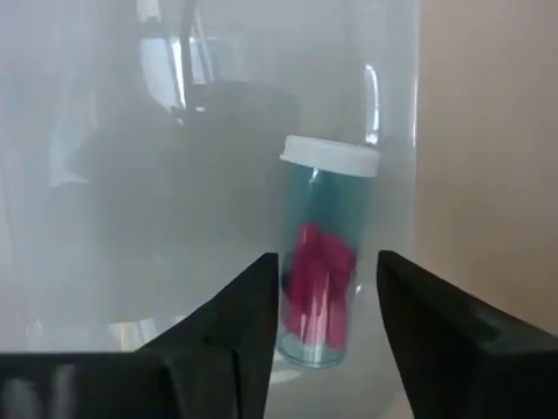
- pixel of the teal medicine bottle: (323, 251)
